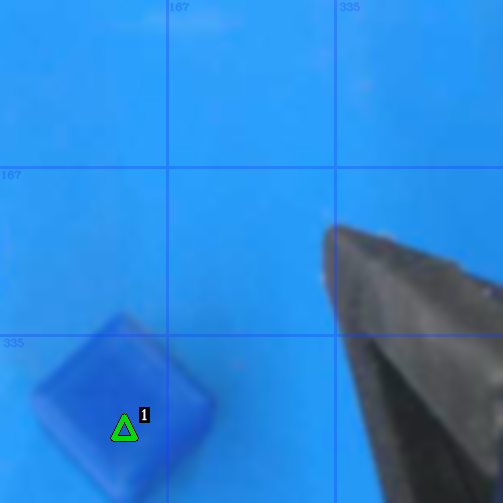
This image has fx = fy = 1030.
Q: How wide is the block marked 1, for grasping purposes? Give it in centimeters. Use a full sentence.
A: The true width of the block marked 1 is 4.0cm.
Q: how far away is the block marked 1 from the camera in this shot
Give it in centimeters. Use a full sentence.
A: In camera coordinates, the block marked 1 has a depth of 27.7cm.
